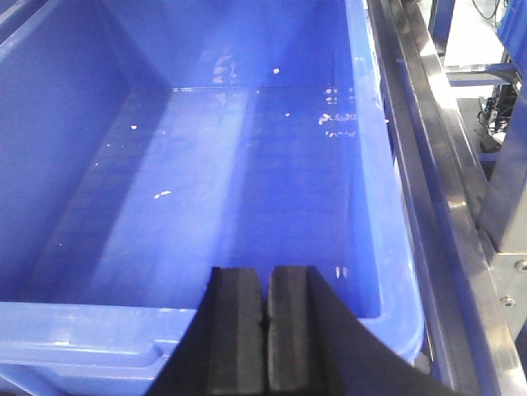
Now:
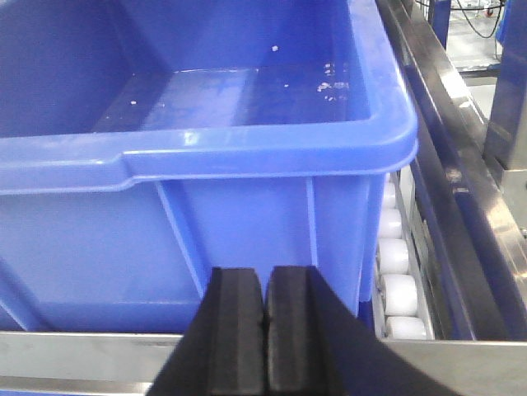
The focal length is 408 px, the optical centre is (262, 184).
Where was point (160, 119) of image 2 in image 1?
[162, 150]
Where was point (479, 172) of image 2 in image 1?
[472, 244]
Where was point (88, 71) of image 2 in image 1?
[88, 100]
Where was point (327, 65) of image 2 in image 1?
[328, 91]
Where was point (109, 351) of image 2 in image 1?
out of view
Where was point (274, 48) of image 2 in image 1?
[276, 70]
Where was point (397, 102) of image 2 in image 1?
[406, 296]
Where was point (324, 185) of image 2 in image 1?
hidden
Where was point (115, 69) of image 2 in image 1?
[114, 90]
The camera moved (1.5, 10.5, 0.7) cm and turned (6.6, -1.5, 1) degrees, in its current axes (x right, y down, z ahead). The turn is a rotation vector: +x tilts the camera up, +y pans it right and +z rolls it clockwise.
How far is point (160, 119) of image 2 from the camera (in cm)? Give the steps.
Same point in image 1: (162, 150)
Lens distortion: small
Without the rotation = (162, 150) rotated by (-6.6, 1.5, -1) degrees = (173, 199)
Shift in y = 199 − 119 = 80 px
Pixels from centre = 199 − 184 = 15 px
Depth = (focal length × move down − pixels from centre × move ahead) / shift = (408 × 10.5 − 15 × 0.7) / 80 = (4284 − 10.5) / 80 = 4273.5 / 80 = 53.4 cm
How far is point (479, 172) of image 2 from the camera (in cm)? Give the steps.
Same point in image 1: (472, 244)
Lens distortion: small
Without the rotation = (472, 244) rotated by (-6.6, 1.5, -1) degrees = (492, 290)
Shift in y = 290 − 172 = 118 px
Pixels from centre = 290 − 184 = 106 px
Depth = (focal length × move down − pixels from centre × move ahead) / shift = (408 × 10.5 − 106 × 0.7) / 118 = (4284 − 74.2) / 118 = 4209.8 / 118 = 35.7 cm
